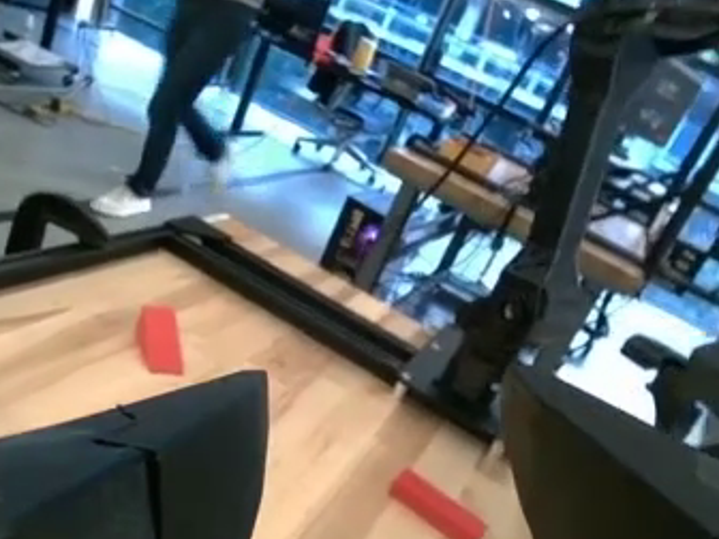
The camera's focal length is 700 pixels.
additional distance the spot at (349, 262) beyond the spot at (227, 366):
2.28 metres
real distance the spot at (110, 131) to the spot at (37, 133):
0.56 metres
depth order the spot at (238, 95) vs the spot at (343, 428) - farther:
the spot at (238, 95)
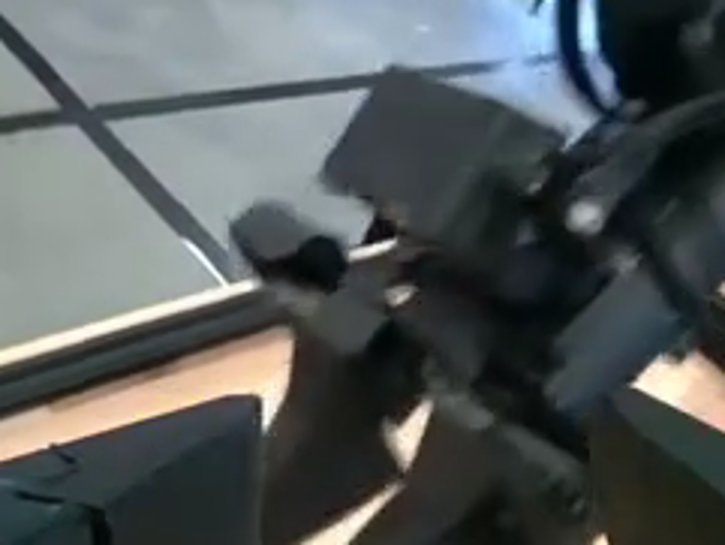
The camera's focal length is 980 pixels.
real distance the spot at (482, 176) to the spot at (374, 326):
0.07 metres
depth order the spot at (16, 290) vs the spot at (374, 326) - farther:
the spot at (16, 290)
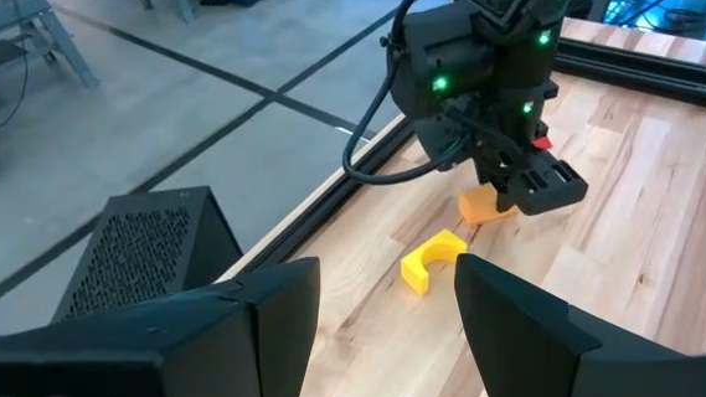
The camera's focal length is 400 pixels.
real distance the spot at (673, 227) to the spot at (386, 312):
0.32 metres
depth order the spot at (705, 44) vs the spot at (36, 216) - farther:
the spot at (36, 216)
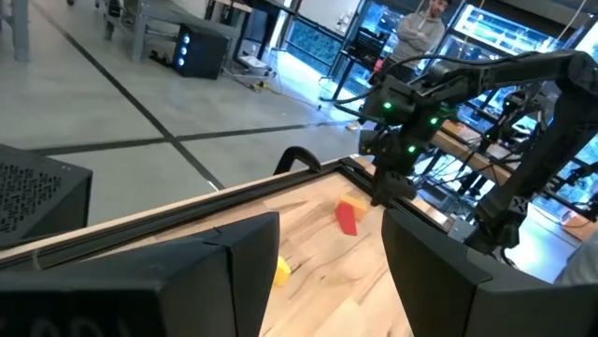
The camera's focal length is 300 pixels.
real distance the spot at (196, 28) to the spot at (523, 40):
4.12 metres
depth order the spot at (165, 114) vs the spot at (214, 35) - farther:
the spot at (214, 35)
